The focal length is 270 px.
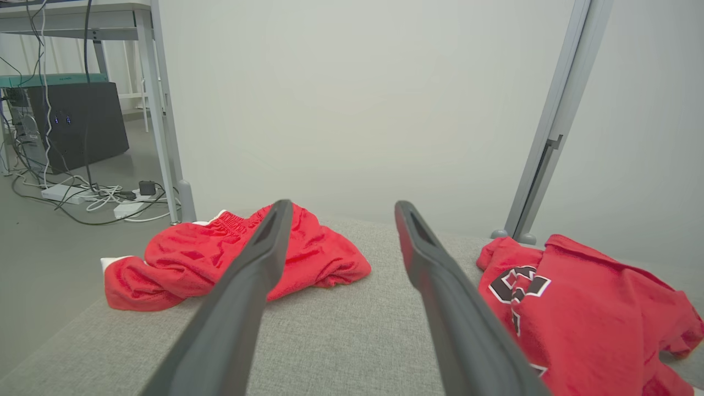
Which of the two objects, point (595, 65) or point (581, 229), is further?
point (581, 229)

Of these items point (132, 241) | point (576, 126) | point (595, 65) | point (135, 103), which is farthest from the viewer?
point (135, 103)

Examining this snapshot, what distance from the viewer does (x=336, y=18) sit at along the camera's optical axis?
614 mm

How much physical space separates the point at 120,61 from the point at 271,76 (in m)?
3.103

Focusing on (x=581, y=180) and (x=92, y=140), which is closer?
(x=581, y=180)

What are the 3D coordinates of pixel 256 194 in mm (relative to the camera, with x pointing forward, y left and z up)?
(838, 301, -14)

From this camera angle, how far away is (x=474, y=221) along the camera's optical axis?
2.389 ft

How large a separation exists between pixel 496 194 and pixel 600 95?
0.987ft

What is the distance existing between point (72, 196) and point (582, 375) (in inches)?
68.71

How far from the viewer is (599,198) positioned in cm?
64.3

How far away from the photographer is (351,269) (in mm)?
294

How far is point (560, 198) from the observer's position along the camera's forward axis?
0.662m

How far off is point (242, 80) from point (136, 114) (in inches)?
118.76

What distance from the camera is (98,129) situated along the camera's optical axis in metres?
1.559

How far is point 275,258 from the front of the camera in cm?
8.0

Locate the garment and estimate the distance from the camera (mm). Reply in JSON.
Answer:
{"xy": [577, 308], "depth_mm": 206}

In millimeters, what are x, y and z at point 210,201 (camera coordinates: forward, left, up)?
(886, 469, -39)

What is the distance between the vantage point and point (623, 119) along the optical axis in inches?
22.47
